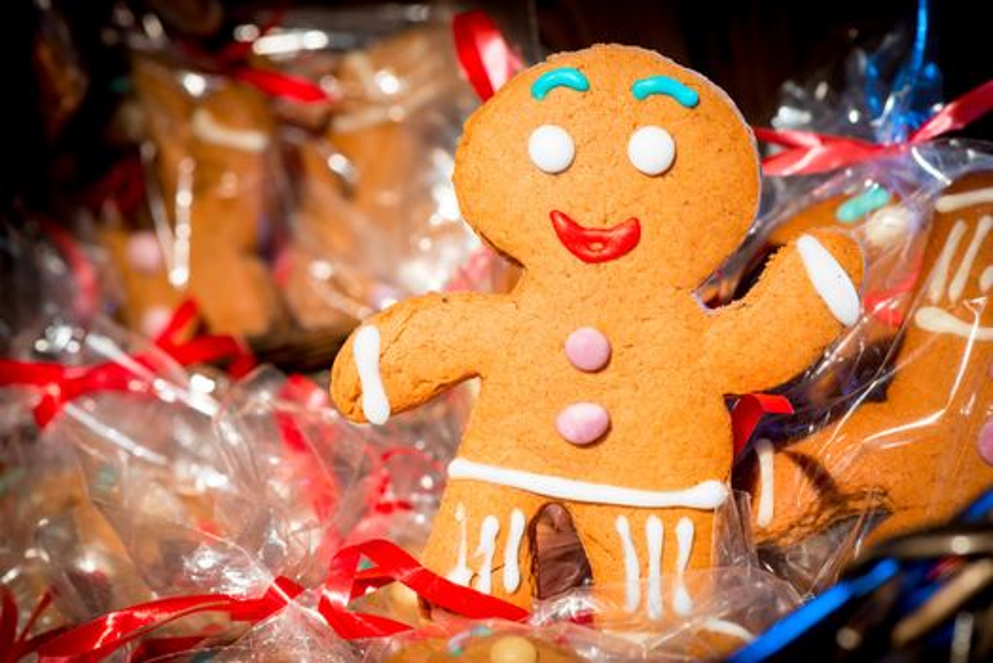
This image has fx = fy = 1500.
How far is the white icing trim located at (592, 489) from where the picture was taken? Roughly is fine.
approx. 0.37 m
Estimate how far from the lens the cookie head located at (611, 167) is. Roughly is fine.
approx. 0.36 m
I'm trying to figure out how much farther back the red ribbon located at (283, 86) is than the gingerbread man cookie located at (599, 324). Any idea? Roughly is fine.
approx. 0.21 m
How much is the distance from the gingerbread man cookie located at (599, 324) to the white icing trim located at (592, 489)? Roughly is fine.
approx. 0.04 m
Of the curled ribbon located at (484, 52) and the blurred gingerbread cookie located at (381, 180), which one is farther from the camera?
the blurred gingerbread cookie
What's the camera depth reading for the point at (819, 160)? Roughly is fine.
approx. 0.44 m
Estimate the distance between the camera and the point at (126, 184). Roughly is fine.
approx. 0.59 m
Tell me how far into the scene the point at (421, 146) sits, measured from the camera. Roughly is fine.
approx. 0.59 m
